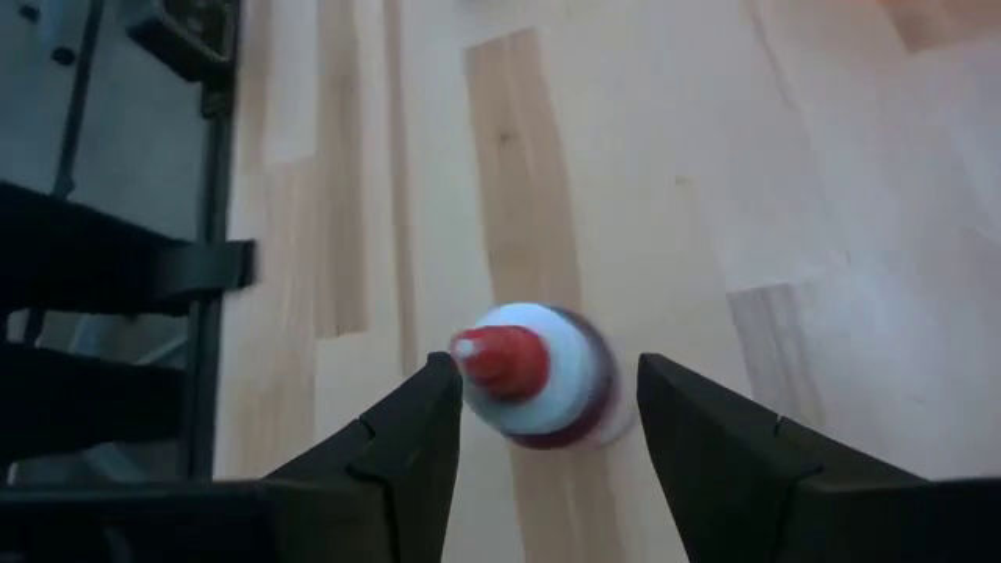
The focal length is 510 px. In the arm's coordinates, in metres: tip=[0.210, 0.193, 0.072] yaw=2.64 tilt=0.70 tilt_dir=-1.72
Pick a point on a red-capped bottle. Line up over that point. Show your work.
Red-capped bottle: at (530, 377)
Where the gripper would land: (562, 378)
Error right in the picture ≈ -0.006 m
Error up in the picture ≈ 0.000 m
Picture right, in the arm's axes = (cos(yaw), sin(yaw)) = (cos(2.64), sin(2.64)) = (-0.877, 0.481)
Picture up, in the arm's axes = (-sin(yaw), cos(yaw)) = (-0.481, -0.877)
Move = error right · picture right + error up · picture up = -0.006 · (-0.877, 0.481) + 0.000 · (-0.481, -0.877) = (0.005, -0.003) m
Goal = tip + move = (0.210, 0.193) + (0.005, -0.003) = (0.215, 0.190) m
Distance to move = √(0.005² + (-0.003)²) = 0.006 m
Lined up to begin with (within 0.02 m)? 0.006 < 0.02, so yes
